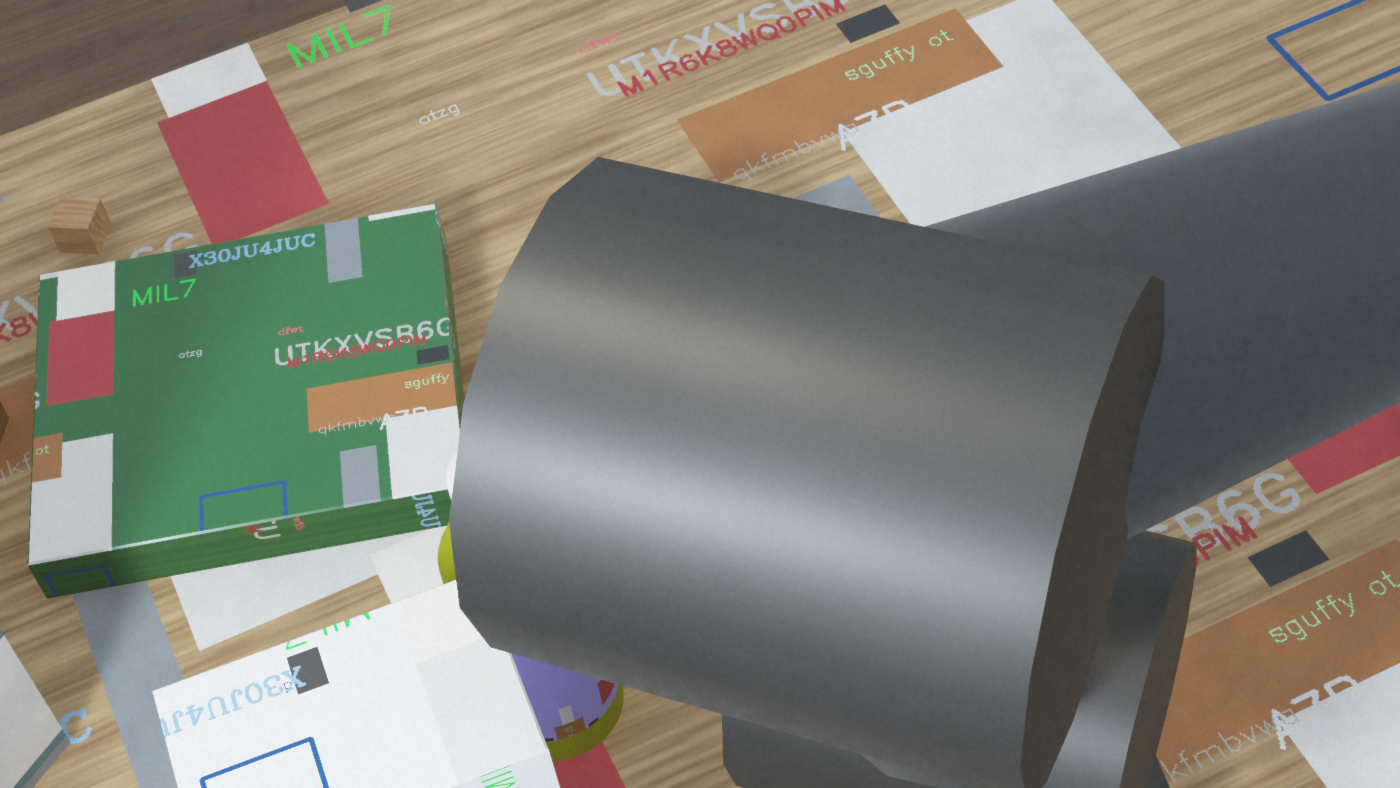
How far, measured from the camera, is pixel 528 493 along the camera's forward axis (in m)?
0.443

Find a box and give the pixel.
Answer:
[243,401]

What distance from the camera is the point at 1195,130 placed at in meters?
1.020

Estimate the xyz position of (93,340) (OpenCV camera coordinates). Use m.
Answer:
(-0.257, -0.023, 0.972)

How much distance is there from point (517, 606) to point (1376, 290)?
0.770ft

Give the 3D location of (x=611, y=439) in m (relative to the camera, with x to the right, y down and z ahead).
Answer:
(-0.017, 0.009, 0.434)

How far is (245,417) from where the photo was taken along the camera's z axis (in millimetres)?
937

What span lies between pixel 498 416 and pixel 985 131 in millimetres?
626

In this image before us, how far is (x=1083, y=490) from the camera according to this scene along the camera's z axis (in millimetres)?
425

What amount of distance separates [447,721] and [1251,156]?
27.9 cm

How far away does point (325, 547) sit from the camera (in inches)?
36.32

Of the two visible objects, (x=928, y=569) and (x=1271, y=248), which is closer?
(x=928, y=569)

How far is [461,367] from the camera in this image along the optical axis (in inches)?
38.42

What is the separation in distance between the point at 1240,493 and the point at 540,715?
288mm

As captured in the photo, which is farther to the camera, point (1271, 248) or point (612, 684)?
point (612, 684)

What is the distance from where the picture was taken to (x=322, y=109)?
1083 millimetres

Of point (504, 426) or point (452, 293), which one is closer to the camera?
point (504, 426)

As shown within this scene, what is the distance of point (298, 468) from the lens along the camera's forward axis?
0.918m
